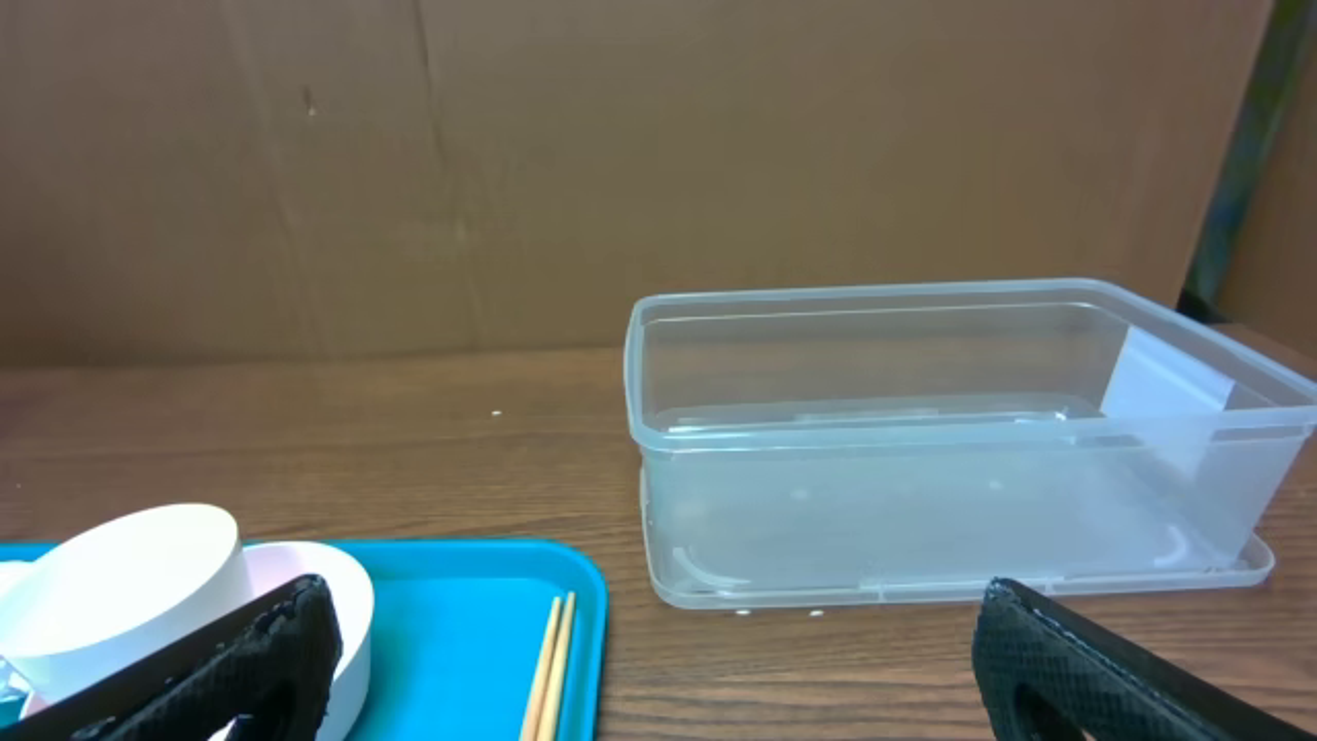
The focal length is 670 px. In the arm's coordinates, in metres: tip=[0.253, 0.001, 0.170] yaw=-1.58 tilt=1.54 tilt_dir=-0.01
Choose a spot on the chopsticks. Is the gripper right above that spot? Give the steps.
Chopsticks: at (550, 669)
Going straight down, the gripper lands: below the picture
Offset right in the picture: about -0.054 m
Offset up in the picture: about 0.139 m
Picture right, in the arm's axes = (cos(yaw), sin(yaw)) = (cos(-1.58), sin(-1.58)) = (-0.009, -1.000)
Picture up, in the arm's axes = (-sin(yaw), cos(yaw)) = (1.000, -0.009)
Move = offset right * picture right + offset up * picture up = -0.054 * (-0.009, -1.000) + 0.139 * (1.000, -0.009) = (0.139, 0.053) m
Target = tip + move = (0.253, 0.001) + (0.139, 0.053) = (0.392, 0.054) m
Distance to move = sqrt(0.139^2 + 0.053^2) = 0.149 m
Lined up (within 0.02 m)? 0.149 >= 0.02, so no
